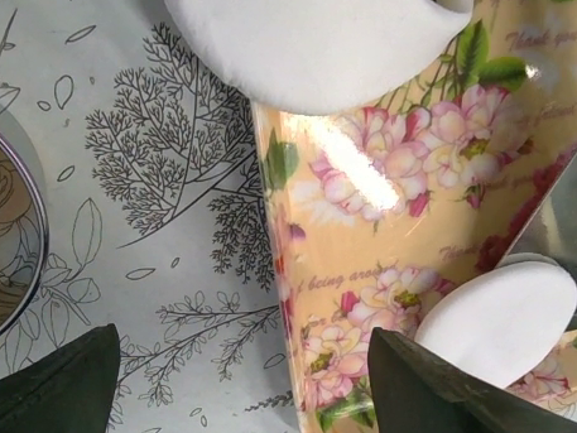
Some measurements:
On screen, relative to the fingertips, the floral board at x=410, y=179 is higher.
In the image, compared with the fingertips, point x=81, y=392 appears lower.
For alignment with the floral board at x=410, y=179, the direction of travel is right.
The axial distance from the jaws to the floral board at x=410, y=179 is 6 centimetres.
